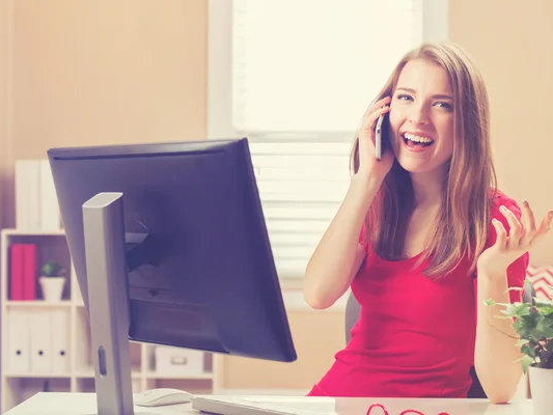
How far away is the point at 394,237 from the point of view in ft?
5.73

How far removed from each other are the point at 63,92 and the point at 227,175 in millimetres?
2971

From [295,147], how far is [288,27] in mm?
573

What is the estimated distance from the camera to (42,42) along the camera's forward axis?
3841 millimetres

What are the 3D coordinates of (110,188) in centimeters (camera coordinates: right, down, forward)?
(-25, -3, 119)

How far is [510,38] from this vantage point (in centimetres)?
378

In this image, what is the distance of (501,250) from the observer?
54.6 inches

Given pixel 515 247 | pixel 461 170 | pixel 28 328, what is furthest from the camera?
pixel 28 328

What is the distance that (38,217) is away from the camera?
3561mm

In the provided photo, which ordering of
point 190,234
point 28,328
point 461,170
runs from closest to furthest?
point 190,234, point 461,170, point 28,328

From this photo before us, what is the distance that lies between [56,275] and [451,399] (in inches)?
99.4

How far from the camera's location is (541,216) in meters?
3.76

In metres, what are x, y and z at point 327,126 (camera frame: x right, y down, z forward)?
(0.24, -0.38, 3.75)

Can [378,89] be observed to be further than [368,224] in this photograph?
Yes

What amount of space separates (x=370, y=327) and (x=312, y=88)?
2.23m

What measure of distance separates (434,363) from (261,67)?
239 cm

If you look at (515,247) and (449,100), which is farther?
(449,100)

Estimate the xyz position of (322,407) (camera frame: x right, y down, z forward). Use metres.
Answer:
(0.08, 0.35, 1.40)

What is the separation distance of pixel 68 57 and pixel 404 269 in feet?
8.69

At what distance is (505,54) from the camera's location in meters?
3.78

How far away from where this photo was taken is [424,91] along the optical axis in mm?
1694

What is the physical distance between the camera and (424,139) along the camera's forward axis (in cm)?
169
